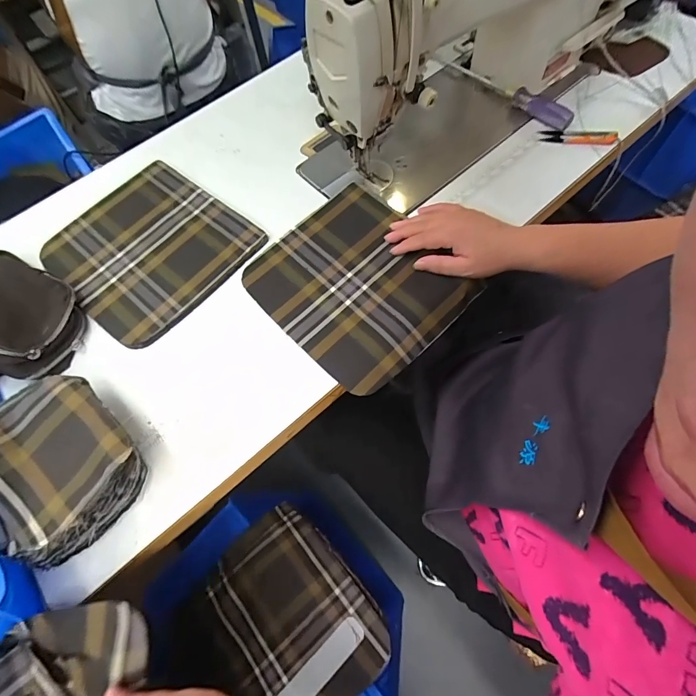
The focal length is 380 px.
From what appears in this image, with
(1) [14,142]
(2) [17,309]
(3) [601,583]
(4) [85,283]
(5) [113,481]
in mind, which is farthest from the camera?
(1) [14,142]

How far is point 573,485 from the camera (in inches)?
8.65

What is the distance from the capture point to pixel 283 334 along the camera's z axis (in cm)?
45.4

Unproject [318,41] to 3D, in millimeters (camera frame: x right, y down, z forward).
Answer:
(-29, -300, 371)

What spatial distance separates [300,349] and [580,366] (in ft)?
0.929

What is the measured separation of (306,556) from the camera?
1.776 ft

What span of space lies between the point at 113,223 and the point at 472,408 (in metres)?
0.552

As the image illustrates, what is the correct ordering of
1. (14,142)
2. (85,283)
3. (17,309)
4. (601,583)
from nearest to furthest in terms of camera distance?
1. (601,583)
2. (17,309)
3. (85,283)
4. (14,142)

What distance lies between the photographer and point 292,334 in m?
0.454

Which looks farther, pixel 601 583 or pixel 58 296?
pixel 58 296

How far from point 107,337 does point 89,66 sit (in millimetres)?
733

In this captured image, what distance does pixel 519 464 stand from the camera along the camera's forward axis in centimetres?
27.7

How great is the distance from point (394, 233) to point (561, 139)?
299mm

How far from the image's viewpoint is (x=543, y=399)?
28.7 centimetres

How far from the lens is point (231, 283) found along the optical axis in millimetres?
483

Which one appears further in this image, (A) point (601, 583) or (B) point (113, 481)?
(B) point (113, 481)

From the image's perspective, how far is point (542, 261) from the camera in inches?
17.36

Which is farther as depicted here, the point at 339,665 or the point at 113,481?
the point at 339,665

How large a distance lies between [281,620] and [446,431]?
13.21 inches

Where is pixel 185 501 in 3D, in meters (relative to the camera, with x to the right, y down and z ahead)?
(-0.166, 0.157, 0.387)

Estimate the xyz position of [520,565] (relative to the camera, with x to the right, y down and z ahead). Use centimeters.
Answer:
(11.1, 14.0, 24.5)

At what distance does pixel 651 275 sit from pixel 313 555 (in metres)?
0.517

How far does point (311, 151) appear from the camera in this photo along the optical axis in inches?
22.52
